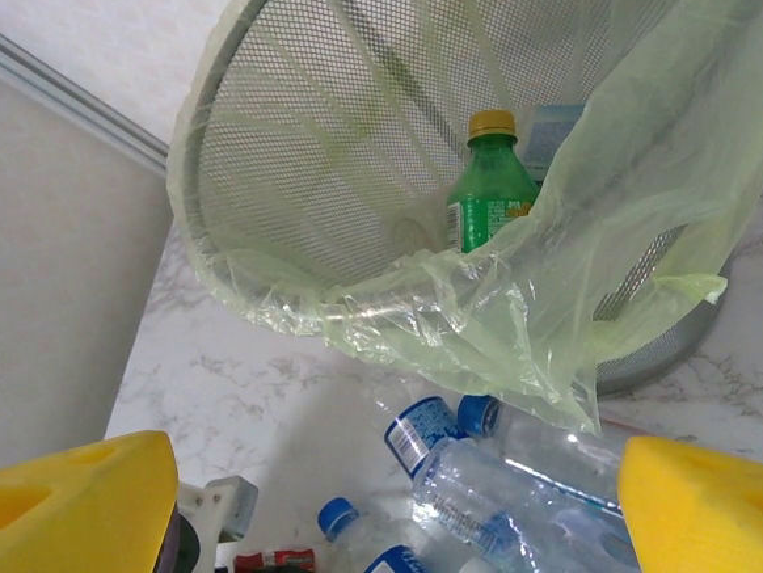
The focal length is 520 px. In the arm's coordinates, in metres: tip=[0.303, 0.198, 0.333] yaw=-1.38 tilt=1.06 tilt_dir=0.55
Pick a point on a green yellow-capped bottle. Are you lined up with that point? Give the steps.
Green yellow-capped bottle: at (489, 193)
Where the gripper would land, going straight down: (664, 536)
Offset right in the picture ≈ -0.031 m
Offset up in the picture ≈ 0.175 m
Picture right, in the arm's axes = (cos(yaw), sin(yaw)) = (cos(-1.38), sin(-1.38)) = (0.190, -0.982)
Picture up, in the arm's axes = (-sin(yaw), cos(yaw)) = (0.982, 0.190)
Move = offset right · picture right + offset up · picture up = -0.031 · (0.190, -0.982) + 0.175 · (0.982, 0.190) = (0.166, 0.064) m
Target = tip + move = (0.303, 0.198) + (0.166, 0.064) = (0.469, 0.262) m
Length of the move = √(0.166² + 0.064²) = 0.178 m
Lined up (within 0.02 m)? 0.178 ≥ 0.02, so no
